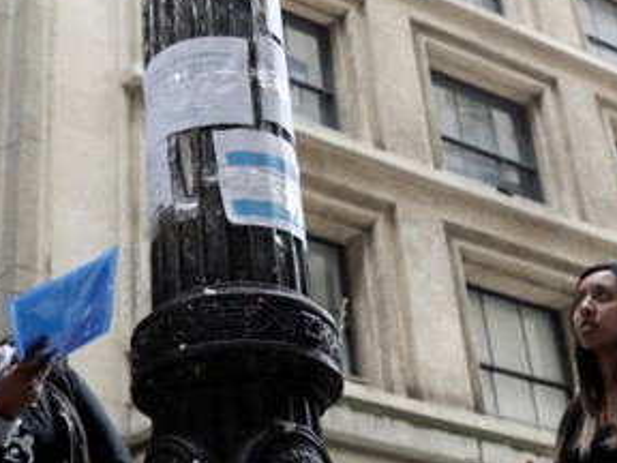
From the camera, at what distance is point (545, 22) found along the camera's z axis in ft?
49.9

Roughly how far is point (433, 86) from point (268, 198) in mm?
11446

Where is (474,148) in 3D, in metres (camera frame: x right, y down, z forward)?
(1.98, -0.98, 13.61)

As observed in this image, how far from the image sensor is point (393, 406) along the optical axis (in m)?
9.80

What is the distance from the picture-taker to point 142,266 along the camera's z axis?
31.0ft

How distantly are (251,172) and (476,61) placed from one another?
11835 mm

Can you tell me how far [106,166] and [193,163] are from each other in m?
7.59

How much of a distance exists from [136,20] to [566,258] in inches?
213

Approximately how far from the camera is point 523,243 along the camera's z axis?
1249 cm

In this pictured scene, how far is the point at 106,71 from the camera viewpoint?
35.0 feet

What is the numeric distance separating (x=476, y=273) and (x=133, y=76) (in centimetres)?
431

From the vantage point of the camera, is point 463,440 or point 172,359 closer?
point 172,359

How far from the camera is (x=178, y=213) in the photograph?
2.56 m

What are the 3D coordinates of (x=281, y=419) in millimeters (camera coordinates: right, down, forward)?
(-54, 380, 2258)

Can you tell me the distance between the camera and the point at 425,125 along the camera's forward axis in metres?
12.9

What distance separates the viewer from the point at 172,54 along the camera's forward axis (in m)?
2.78

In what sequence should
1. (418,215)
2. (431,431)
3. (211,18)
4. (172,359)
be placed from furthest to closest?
(418,215), (431,431), (211,18), (172,359)

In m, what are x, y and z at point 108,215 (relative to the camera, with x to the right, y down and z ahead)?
(-1.75, -0.14, 9.71)

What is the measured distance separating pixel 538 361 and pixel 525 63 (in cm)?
408

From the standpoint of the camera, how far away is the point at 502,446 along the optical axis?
10.1 m

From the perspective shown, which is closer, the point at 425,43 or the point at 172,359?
the point at 172,359

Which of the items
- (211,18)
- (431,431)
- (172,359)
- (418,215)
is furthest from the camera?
(418,215)

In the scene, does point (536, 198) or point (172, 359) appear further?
point (536, 198)
